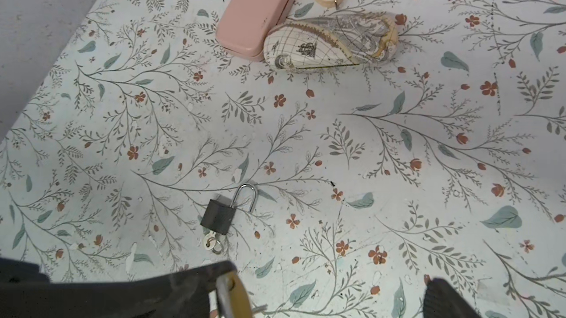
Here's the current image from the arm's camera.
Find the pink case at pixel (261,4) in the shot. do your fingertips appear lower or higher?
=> lower
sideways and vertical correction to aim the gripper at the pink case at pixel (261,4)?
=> left: 6.7 centimetres, then up: 4.5 centimetres
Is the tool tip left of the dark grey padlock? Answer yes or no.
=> no
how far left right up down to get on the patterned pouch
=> right: 2.1 centimetres, then up: 1.6 centimetres
